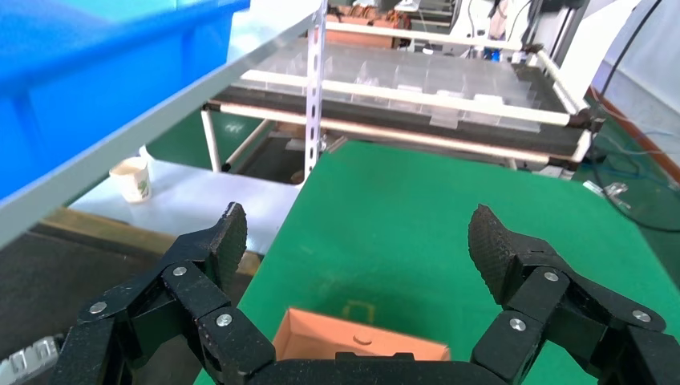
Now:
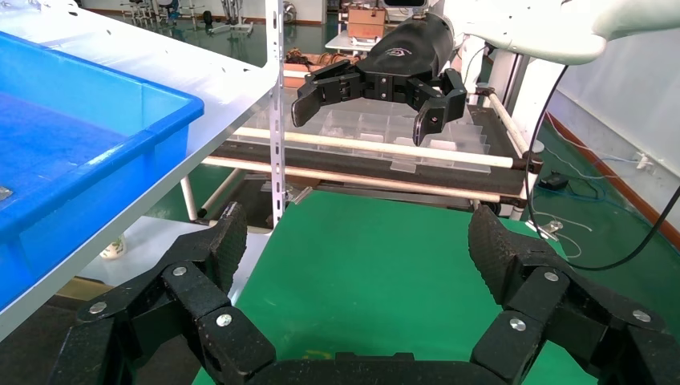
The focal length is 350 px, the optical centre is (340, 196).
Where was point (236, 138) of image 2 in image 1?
[265, 86]
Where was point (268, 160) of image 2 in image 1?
[300, 107]
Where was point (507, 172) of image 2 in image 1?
[559, 132]
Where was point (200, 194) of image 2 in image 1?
[223, 149]
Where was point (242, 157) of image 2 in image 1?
[271, 106]
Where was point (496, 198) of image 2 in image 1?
[545, 159]
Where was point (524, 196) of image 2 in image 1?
[576, 158]
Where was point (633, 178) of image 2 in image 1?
[678, 154]
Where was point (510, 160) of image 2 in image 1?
[565, 116]
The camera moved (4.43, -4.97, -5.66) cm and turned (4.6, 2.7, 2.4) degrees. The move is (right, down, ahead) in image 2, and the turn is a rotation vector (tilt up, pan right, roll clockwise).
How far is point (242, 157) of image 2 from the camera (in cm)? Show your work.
In image 1: (271, 106)
Lens distortion: small
Without the rotation = (271, 106) rotated by (-4.6, -2.7, -2.4) degrees = (252, 138)
Shift in y = 138 − 157 = -19 px
Pixels from centre = 138 − 196 = -58 px
Depth = (focal length × move down − pixels from centre × move ahead) / shift = (350 × (-4.97) − (-58) × (-5.66)) / (-19) = (-1739.5 − 328.28) / (-19) = -2067.78 / (-19) = 108.8 cm
